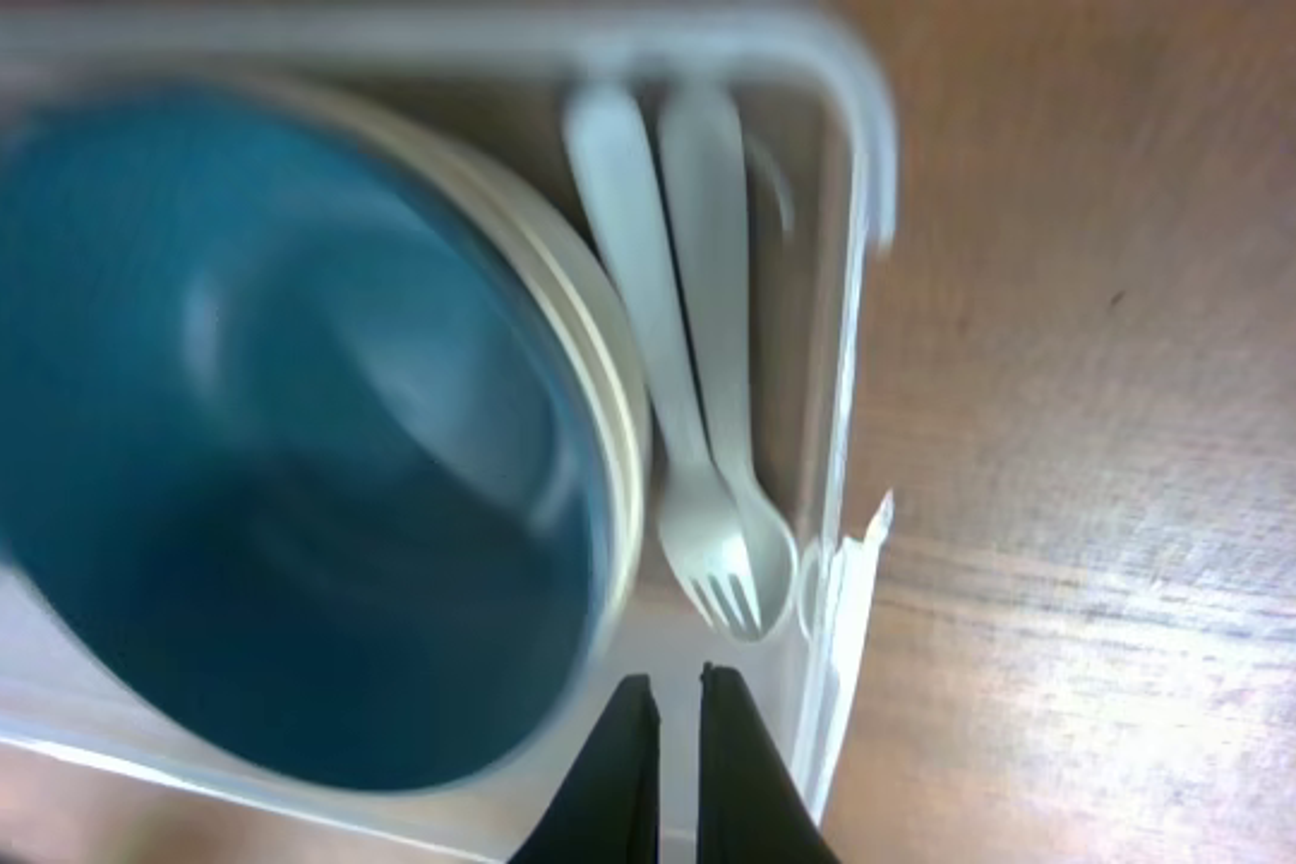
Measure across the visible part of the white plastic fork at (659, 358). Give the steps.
Physical size: about 16.2 cm
Endpoints: (594, 88), (725, 632)
Size in the image = sqrt((725 - 594)^2 + (632 - 88)^2) = 560 px
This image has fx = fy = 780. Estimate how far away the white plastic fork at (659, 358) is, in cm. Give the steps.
Distance = focal length * physical size / size in the image = 780 * 16.2 / 560 = 22.6 cm
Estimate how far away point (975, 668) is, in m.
0.250
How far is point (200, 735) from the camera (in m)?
0.203
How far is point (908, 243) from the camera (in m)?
0.201
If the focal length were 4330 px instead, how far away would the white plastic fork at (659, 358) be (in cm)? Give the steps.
Distance = focal length * physical size / size in the image = 4330 * 16.2 / 560 = 125.3 cm
